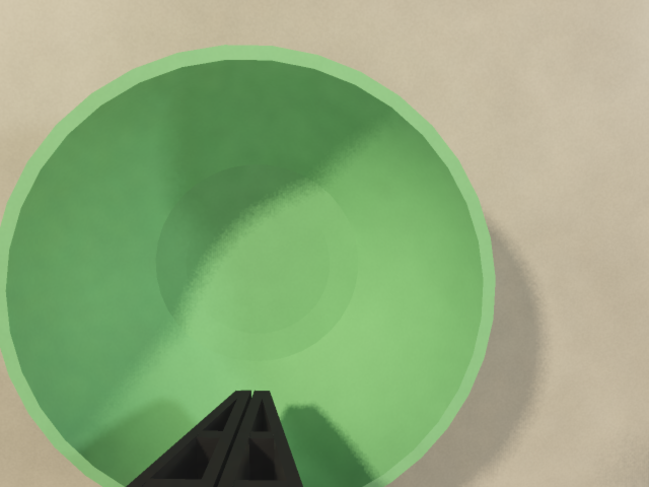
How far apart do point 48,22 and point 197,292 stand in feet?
0.287

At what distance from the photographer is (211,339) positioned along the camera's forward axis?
0.170m

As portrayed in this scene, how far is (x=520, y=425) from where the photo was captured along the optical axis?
19.1 centimetres

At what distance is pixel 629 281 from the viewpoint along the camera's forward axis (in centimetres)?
18.5

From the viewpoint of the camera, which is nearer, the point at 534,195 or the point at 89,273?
the point at 89,273

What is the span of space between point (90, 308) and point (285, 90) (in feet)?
0.256

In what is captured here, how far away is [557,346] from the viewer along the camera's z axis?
18.7 cm

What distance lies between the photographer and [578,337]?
187mm

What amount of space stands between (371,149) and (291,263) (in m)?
0.045

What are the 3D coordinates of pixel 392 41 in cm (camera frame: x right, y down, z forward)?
(2.0, -6.1, 16.5)

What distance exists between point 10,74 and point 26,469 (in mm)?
123

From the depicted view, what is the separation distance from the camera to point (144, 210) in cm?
15.6

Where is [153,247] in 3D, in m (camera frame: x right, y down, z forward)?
(-0.051, 0.001, 0.163)

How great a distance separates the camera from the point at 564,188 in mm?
177

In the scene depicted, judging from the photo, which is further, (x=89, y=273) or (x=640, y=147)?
(x=640, y=147)

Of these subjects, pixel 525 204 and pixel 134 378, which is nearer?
pixel 134 378

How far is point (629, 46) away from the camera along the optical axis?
0.171 m
